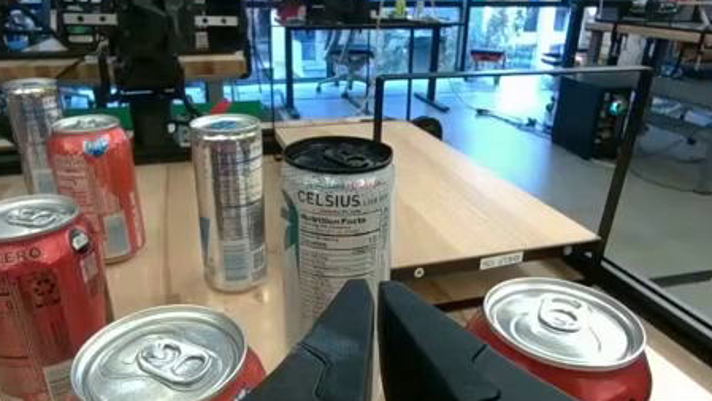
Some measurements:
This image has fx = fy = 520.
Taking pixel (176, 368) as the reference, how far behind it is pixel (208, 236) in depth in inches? About 8.7 inches.
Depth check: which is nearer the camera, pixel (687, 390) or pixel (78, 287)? The closer one is pixel (78, 287).
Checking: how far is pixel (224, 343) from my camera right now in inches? It's 7.5 inches away.
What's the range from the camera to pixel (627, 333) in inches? The depth is 7.5 inches.
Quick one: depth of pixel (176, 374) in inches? Approximately 6.9 inches.
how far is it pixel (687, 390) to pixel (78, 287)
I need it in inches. Best guess: 14.0 inches.
